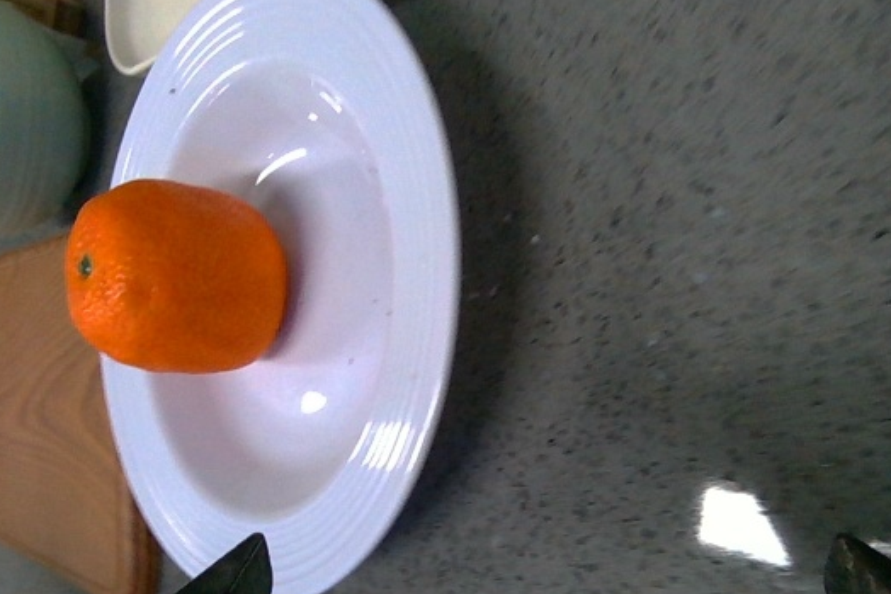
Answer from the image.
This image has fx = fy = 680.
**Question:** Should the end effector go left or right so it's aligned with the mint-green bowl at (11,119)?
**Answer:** Left, as far as I can tell.

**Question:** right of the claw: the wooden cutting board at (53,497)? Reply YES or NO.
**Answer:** NO

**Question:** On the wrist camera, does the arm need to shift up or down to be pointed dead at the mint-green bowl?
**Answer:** It has to go up to point at the mint-green bowl.

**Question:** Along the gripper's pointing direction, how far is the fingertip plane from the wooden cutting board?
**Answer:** Roughly 26.8 cm ahead of the tips.

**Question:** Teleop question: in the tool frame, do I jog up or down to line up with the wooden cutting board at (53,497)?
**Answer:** In the end effector's frame, pointing straight at the wooden cutting board at (53,497) requires the gripper to move down.

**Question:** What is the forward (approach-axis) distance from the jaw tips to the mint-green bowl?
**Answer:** 29.9 cm along the approach axis.

